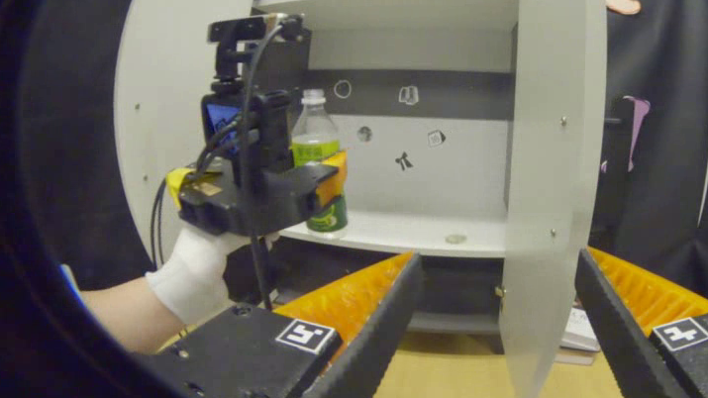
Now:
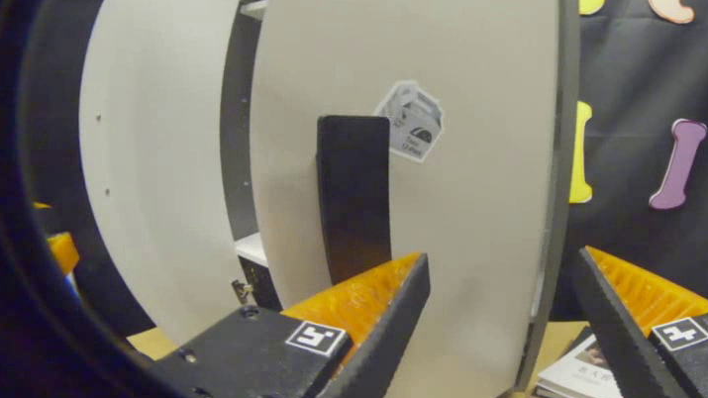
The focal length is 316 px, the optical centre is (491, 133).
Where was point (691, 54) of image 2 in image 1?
[636, 41]
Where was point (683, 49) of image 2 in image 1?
[629, 37]
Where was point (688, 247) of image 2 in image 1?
[639, 209]
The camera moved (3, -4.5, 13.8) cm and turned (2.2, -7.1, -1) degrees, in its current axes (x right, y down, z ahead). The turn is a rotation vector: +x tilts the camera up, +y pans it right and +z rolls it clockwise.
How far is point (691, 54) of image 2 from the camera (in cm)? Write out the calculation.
Same point in image 1: (636, 41)
Lens distortion: too large to triangulate
Estimated depth ≈ 78.0 cm
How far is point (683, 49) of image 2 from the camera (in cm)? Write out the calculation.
Same point in image 1: (629, 37)
Lens distortion: too large to triangulate
Estimated depth ≈ 78.7 cm
